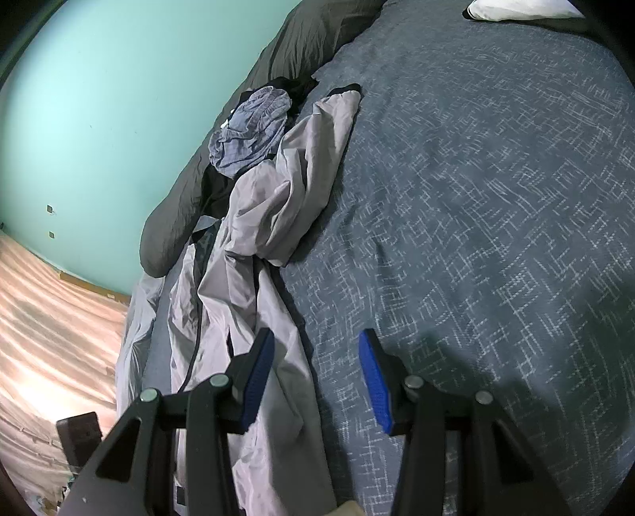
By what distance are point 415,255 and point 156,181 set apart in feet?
4.934

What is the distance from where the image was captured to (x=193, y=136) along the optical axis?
1028 mm

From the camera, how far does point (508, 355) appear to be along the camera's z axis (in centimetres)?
8.6

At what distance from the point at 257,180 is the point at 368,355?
0.351m

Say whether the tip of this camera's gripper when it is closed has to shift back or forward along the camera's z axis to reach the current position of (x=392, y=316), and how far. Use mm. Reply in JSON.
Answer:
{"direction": "forward", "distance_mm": 38}

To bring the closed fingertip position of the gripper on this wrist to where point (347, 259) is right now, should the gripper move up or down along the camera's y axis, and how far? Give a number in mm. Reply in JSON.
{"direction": "up", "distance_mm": 45}

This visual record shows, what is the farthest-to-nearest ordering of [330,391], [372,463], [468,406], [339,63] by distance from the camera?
[339,63] > [330,391] > [372,463] > [468,406]

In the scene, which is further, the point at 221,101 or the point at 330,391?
the point at 221,101

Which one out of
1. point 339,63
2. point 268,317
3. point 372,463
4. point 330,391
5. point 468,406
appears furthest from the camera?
point 339,63

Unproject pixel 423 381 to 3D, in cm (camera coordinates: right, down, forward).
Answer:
(4.1, 4.2, 7.6)

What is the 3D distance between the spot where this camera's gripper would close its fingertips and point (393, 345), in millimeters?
63

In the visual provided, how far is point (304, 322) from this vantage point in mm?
245

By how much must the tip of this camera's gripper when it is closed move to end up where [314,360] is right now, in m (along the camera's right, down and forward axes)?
(0.000, 0.048, 0.082)

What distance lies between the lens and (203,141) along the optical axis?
98.7 cm

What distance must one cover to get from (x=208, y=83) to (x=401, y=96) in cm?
111.2

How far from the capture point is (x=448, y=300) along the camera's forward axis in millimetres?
133

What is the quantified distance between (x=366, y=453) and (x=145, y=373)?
120.8 cm

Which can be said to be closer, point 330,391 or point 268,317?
point 330,391

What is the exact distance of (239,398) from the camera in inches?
2.85

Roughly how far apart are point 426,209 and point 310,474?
22.8 centimetres

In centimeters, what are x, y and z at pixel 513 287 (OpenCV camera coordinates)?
(10.9, 1.0, 9.8)

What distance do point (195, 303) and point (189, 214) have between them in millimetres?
739

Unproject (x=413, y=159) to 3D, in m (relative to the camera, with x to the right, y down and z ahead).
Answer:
(0.098, -0.108, 0.205)

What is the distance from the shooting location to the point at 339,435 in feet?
0.491

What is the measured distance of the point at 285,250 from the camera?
288mm

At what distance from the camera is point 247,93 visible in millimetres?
661

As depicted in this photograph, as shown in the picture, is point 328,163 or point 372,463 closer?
point 372,463
